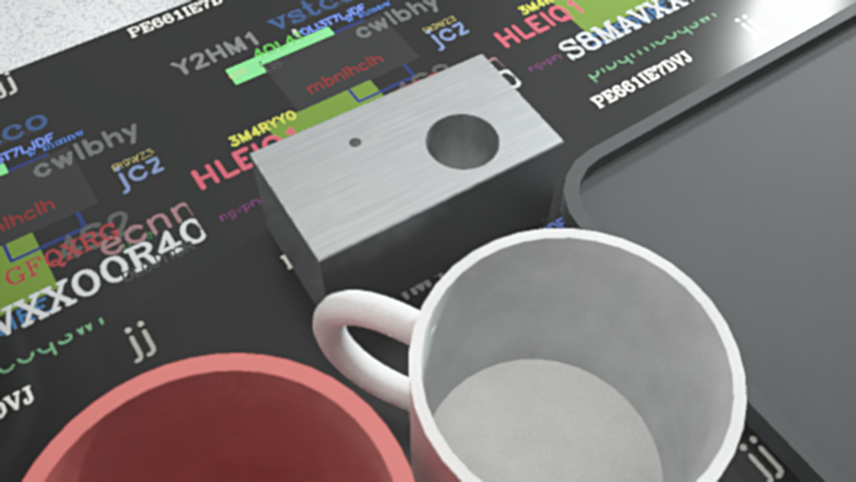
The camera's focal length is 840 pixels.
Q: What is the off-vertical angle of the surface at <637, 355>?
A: roughly 0 deg
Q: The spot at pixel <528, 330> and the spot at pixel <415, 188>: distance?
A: roughly 6.2 centimeters
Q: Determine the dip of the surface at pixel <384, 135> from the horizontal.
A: roughly 0 deg
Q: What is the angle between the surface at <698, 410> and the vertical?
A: roughly 0 deg
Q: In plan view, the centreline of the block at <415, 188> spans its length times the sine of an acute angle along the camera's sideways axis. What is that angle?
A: roughly 58 deg
